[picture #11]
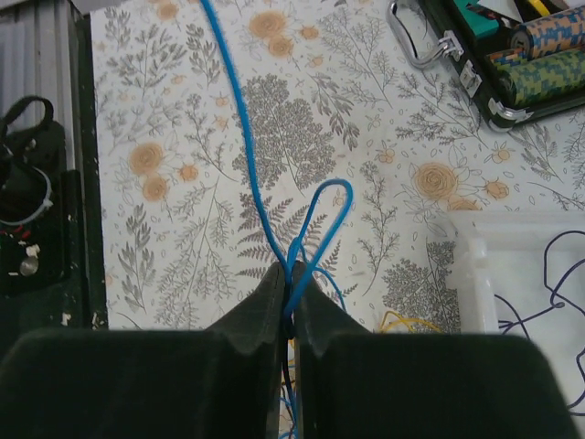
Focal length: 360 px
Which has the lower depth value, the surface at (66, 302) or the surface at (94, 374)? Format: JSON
{"estimate": "surface at (94, 374)"}

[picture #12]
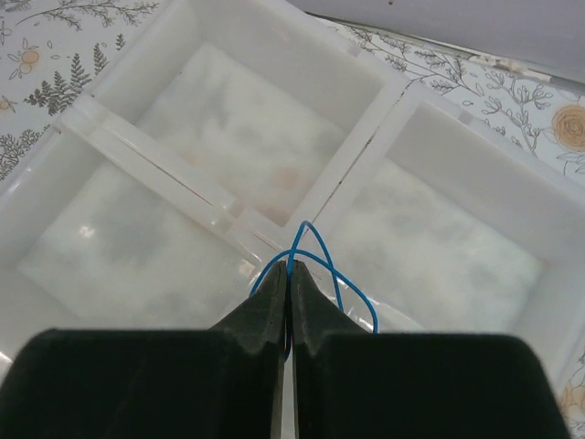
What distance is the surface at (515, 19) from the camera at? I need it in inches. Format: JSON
{"estimate_in": 10.6}

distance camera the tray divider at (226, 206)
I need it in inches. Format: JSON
{"estimate_in": 7.2}

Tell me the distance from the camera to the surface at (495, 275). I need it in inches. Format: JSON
{"estimate_in": 10.1}

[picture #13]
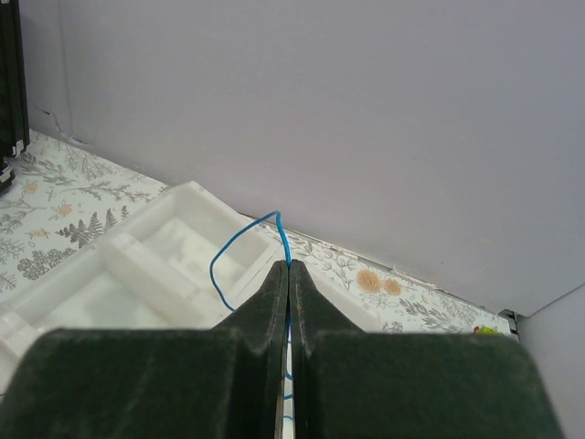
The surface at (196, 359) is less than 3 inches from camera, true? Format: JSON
{"estimate": true}

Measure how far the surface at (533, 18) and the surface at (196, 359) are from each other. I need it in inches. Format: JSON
{"estimate_in": 16.4}

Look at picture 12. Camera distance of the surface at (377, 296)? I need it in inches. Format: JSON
{"estimate_in": 9.7}

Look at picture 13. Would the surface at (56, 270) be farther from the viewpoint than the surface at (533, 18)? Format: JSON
{"estimate": true}

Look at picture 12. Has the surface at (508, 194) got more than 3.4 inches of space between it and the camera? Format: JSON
{"estimate": true}

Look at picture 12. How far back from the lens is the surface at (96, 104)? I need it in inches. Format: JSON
{"estimate_in": 7.5}

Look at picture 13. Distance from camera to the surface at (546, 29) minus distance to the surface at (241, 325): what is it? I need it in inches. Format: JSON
{"estimate_in": 9.6}

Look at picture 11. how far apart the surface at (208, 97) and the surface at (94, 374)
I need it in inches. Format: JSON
{"estimate_in": 16.4}

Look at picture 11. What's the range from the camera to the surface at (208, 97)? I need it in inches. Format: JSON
{"estimate_in": 16.2}

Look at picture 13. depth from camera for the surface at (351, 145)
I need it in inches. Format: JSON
{"estimate_in": 17.9}

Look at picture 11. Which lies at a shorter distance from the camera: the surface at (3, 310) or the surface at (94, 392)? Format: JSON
{"estimate": "surface at (94, 392)"}

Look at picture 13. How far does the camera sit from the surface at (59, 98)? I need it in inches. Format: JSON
{"estimate_in": 19.8}

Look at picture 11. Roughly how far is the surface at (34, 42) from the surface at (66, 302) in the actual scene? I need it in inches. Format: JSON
{"estimate_in": 14.8}

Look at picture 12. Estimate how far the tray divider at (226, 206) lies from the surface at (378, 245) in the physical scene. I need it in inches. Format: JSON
{"estimate_in": 4.8}

